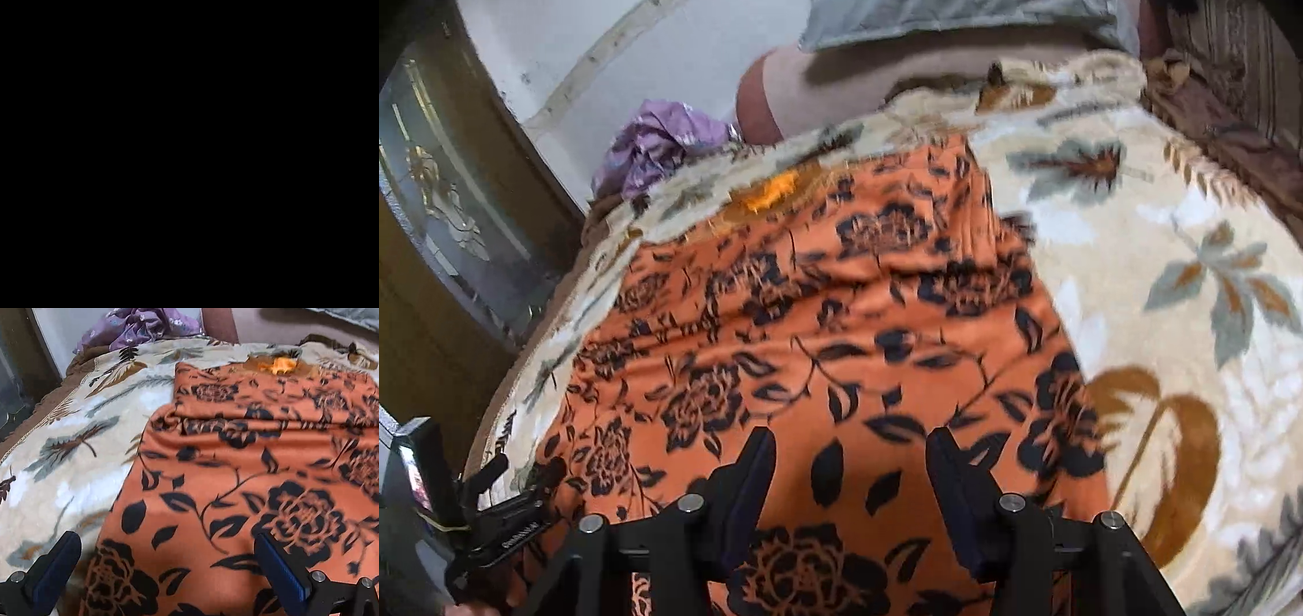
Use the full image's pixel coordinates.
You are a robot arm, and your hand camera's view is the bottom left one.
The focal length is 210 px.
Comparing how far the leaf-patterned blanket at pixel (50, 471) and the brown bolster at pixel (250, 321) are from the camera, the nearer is the leaf-patterned blanket.
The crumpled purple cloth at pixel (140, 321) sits 21.1in from the camera.
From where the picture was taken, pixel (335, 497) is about 5.2in away.
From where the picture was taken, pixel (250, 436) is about 7.2in away.
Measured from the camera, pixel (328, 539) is 4.5in away.
